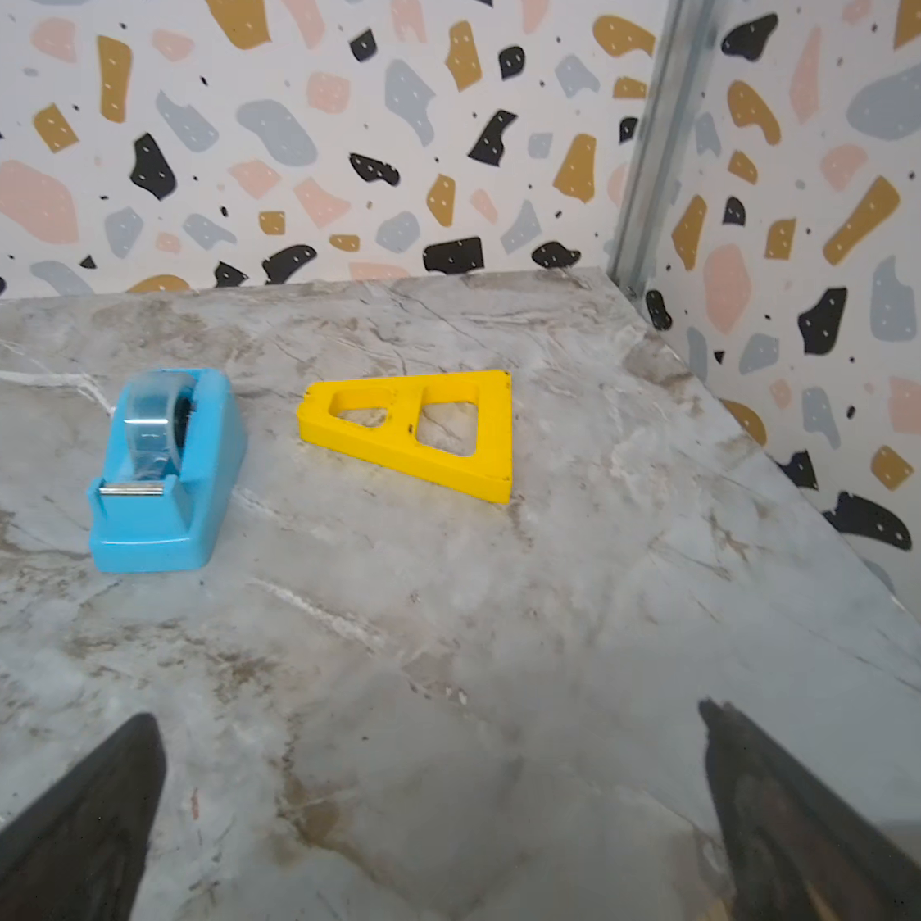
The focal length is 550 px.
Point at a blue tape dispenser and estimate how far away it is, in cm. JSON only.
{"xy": [178, 434], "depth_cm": 26.5}
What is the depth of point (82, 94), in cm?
38.4
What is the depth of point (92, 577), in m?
0.247
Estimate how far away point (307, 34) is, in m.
0.387
